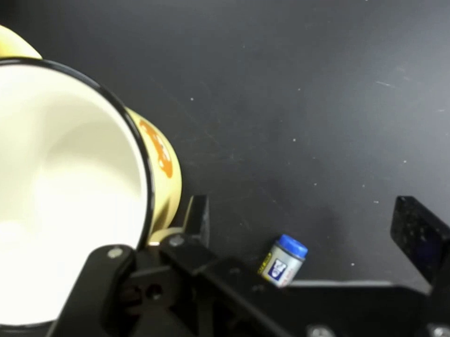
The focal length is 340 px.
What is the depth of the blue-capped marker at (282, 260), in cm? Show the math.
Physical size ≈ 1.8 cm
Edges: (269, 252), (297, 270)
Apparent size = √((297 − 269)² + (270 − 252)²) = 33 px
Depth = focal length × physical size ÷ apparent size = 340 × 1.8 ÷ 33 = 18.5 cm
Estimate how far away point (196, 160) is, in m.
0.206
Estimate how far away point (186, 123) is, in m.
0.206
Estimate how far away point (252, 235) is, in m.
0.206
